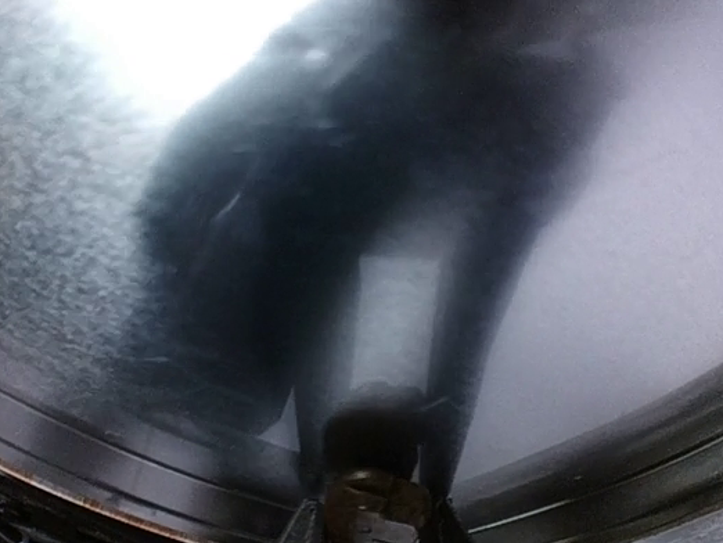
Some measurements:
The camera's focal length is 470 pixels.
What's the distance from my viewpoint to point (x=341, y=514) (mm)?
77

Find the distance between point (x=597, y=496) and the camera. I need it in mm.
90

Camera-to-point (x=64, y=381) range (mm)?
73

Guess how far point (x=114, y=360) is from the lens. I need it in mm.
66

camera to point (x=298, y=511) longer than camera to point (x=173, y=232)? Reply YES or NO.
YES

